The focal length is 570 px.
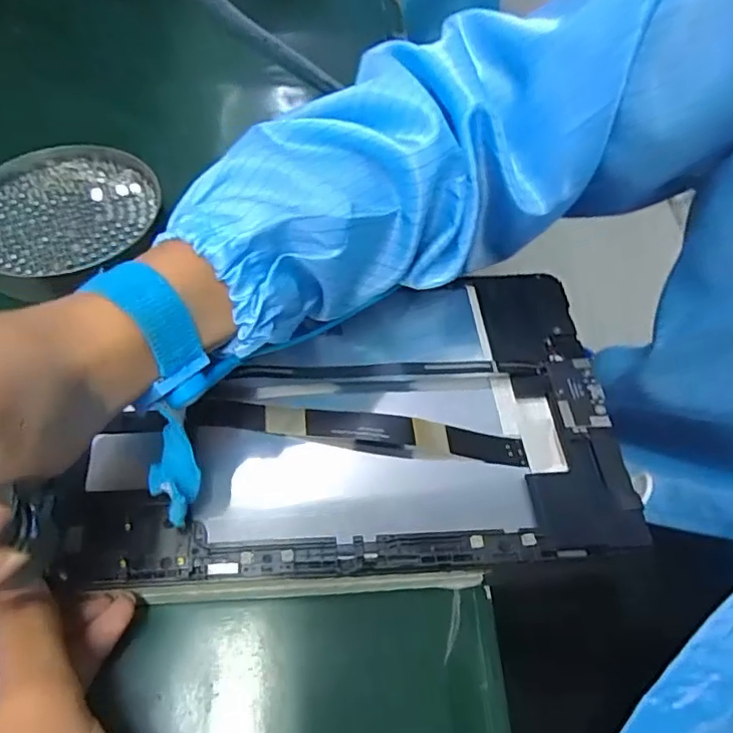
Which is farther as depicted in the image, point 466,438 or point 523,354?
point 523,354

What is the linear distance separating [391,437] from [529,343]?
9.0 centimetres

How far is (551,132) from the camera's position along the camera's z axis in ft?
0.833

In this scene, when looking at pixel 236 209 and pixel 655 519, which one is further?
pixel 655 519

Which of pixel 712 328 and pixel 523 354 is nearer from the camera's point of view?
pixel 712 328

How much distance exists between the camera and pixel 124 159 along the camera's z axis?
0.358m

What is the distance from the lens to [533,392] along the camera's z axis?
0.878 ft

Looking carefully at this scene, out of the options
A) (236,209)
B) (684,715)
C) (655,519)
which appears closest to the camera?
(236,209)

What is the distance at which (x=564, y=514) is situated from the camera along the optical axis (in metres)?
0.231

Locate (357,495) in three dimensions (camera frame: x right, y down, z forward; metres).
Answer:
(-0.004, 0.053, 0.228)

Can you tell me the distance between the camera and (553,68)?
0.245 metres

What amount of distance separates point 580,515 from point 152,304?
0.180 meters

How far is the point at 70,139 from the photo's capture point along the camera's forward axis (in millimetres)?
763

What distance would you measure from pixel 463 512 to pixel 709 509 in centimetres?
11.3

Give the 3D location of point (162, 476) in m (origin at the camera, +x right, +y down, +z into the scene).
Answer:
(-0.076, 0.041, 0.204)

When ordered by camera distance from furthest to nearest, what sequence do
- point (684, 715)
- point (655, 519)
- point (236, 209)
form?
1. point (655, 519)
2. point (684, 715)
3. point (236, 209)

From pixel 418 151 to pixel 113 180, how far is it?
215 millimetres

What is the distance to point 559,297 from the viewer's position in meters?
0.304

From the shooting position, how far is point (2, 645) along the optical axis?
0.156 meters

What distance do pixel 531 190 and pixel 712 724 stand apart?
0.781 ft

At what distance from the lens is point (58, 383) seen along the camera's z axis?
0.143 meters

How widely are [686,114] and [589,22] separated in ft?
0.164

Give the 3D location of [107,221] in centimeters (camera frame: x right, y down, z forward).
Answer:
(-15.3, -8.5, 33.6)
